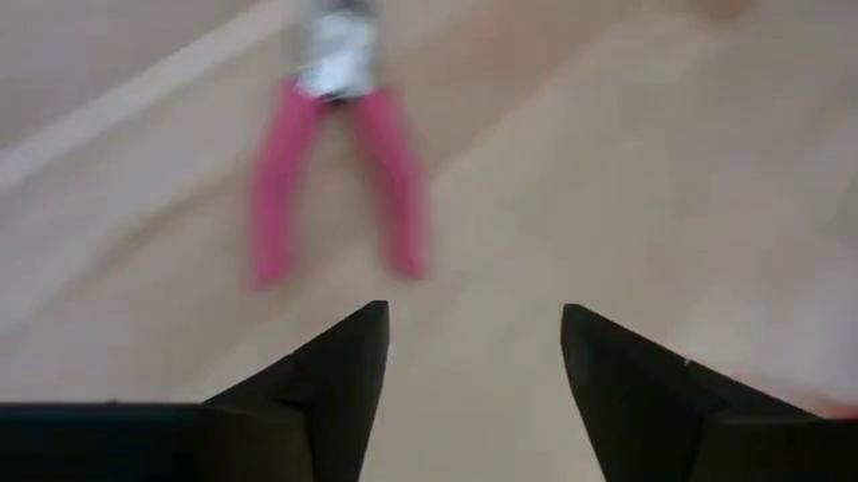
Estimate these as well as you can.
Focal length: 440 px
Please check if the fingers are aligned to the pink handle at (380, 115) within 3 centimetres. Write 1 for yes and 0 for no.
0
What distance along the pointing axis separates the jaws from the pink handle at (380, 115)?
8.6 centimetres
